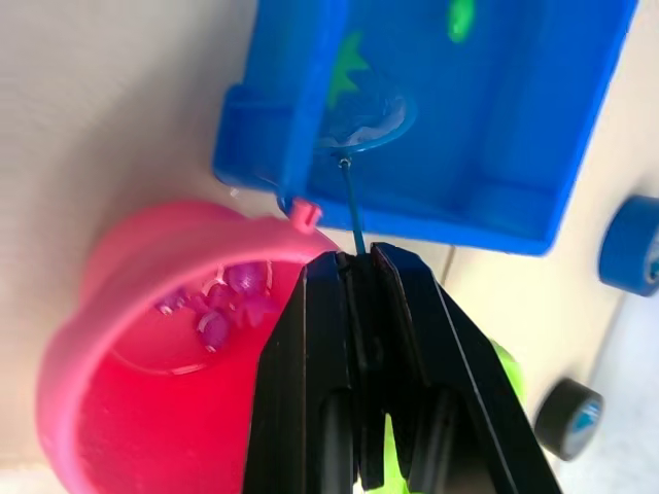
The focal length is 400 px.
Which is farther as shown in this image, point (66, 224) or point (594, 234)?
point (594, 234)

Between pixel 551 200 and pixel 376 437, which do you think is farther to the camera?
pixel 551 200

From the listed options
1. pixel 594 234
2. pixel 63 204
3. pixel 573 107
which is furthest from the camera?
pixel 594 234

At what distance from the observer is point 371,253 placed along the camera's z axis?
88 mm

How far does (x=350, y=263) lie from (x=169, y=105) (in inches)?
5.14

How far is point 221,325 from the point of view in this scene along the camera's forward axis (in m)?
0.192

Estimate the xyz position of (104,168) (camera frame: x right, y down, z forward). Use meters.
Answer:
(-0.092, -0.031, 0.163)

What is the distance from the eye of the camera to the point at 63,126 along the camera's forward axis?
15.3cm

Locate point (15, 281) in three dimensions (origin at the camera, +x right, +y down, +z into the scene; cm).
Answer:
(-12.3, 1.5, 15.6)

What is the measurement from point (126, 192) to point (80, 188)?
1.7 centimetres

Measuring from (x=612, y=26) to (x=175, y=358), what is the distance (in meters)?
0.288

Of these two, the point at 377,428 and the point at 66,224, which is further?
the point at 66,224

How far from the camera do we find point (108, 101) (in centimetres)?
15.9

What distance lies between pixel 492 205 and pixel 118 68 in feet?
0.699

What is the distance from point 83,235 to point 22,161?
0.034 metres

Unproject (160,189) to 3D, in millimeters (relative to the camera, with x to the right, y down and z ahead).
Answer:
(-74, -23, 174)

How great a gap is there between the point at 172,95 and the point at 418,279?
14.7 centimetres

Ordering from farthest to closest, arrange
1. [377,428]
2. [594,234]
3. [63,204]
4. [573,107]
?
[594,234]
[573,107]
[63,204]
[377,428]

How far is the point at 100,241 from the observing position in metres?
0.166

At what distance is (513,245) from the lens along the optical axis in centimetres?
21.4

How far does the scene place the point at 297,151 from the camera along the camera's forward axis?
0.392 ft

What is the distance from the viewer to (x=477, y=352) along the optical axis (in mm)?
62

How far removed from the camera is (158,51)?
16.3cm
